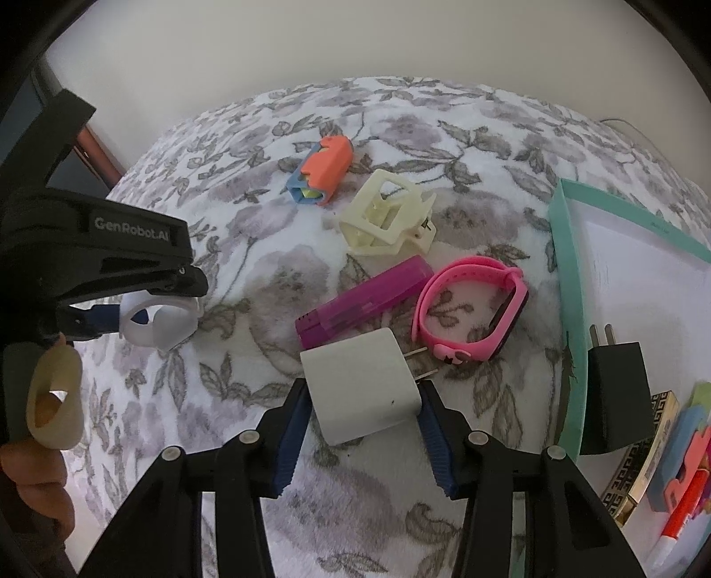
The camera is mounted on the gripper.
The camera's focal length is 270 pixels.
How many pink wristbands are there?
There is one pink wristband.

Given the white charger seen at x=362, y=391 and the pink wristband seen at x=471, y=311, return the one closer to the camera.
The white charger.

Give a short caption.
A gripper reaches around a white plug adapter among small items on a floral cloth.

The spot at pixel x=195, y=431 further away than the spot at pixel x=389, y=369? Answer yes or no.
Yes.

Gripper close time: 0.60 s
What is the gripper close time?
The gripper close time is 0.60 s.

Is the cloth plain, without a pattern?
No, it has a floral pattern.

